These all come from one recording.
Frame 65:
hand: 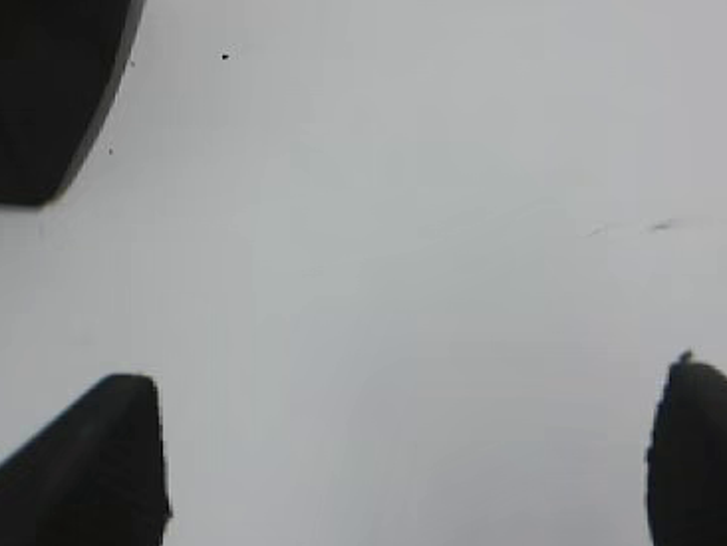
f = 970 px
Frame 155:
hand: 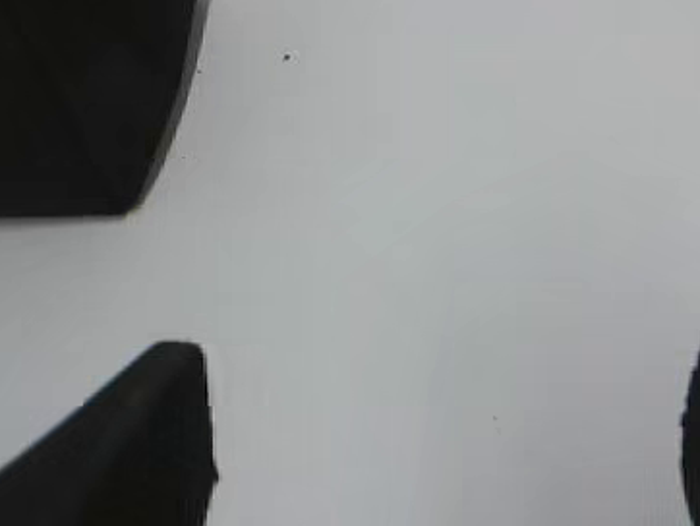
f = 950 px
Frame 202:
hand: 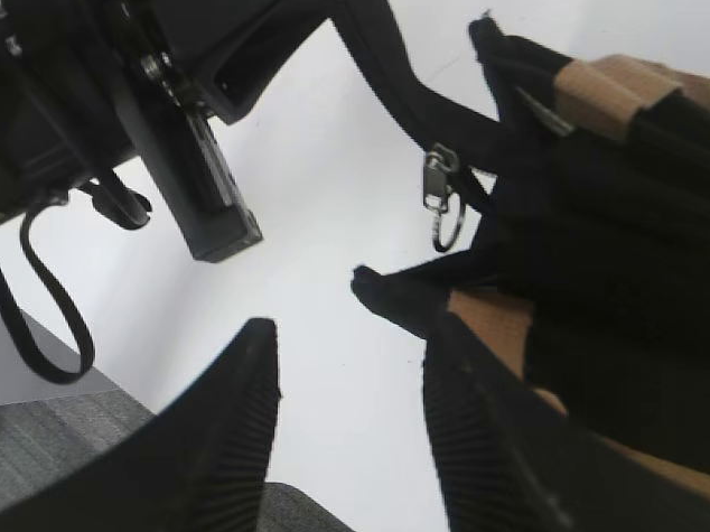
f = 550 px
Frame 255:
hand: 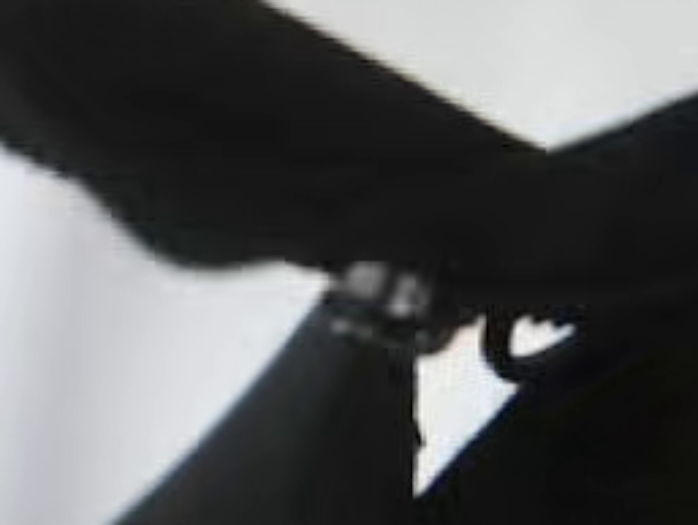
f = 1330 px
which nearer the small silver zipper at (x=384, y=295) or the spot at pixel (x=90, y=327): The small silver zipper at (x=384, y=295)
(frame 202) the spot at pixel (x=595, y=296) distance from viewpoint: 17.7 cm
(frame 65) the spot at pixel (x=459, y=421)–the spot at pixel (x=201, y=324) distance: 10.7 cm
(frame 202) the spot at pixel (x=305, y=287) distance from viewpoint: 43.8 cm
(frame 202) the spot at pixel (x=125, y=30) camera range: 16.2 cm
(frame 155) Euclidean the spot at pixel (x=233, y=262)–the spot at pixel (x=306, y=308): 4.1 cm
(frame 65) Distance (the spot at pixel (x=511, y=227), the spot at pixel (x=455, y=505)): 12.0 cm
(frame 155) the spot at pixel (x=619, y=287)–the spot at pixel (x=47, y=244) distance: 24.4 cm
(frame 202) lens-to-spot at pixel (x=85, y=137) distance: 17.8 cm
